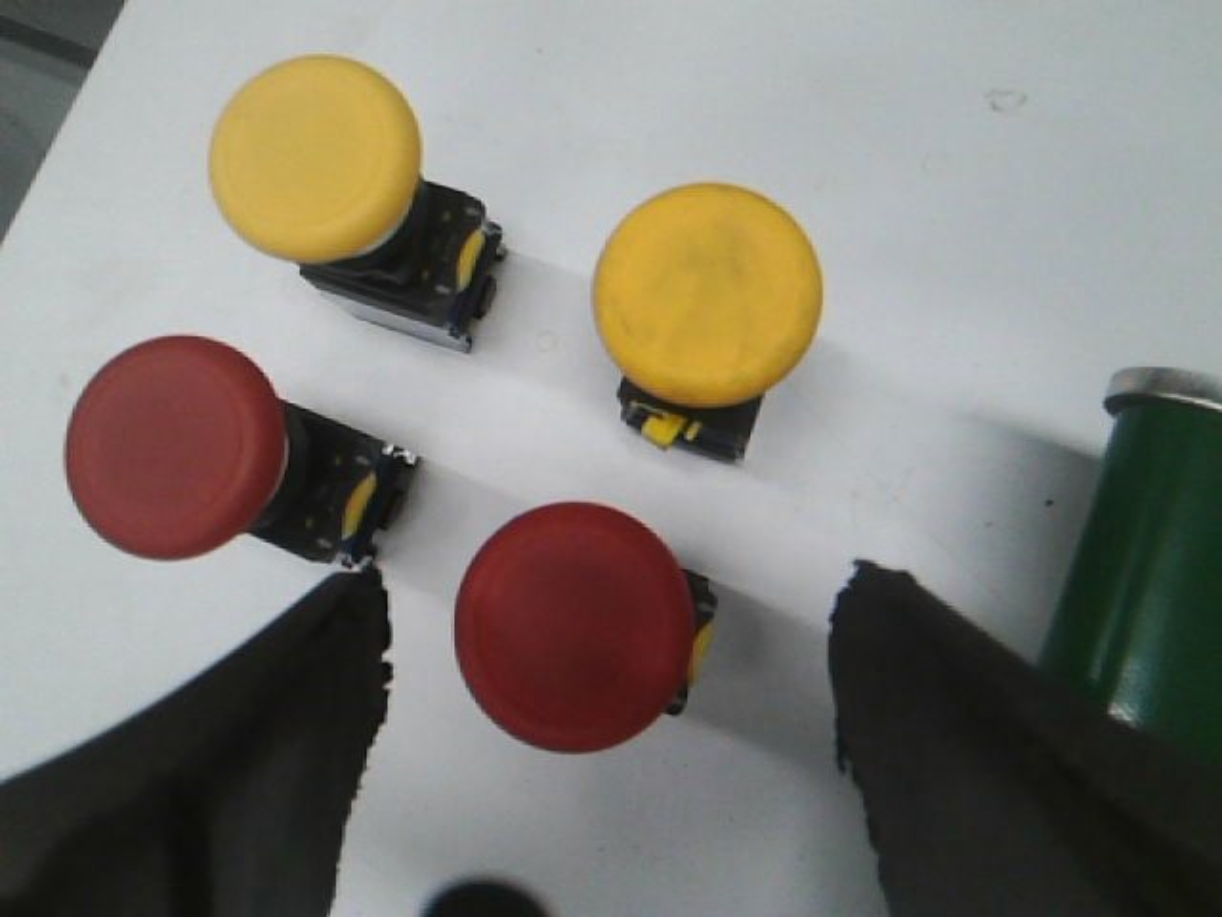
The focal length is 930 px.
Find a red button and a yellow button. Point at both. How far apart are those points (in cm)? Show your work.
Red button: at (176, 430), depth: about 16.0 cm
Yellow button: at (707, 277), depth: about 15.5 cm
Difference across the image: about 9.3 cm
Depth difference = 16.0 - 15.5 = 0.5 cm
Total distance = sqrt(difference across the image^2 + depth difference^2) = sqrt(9.3^2 + 0.5^2) = 9.3 cm
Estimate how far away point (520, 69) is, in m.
0.250
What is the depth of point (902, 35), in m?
0.240
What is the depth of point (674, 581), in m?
0.149
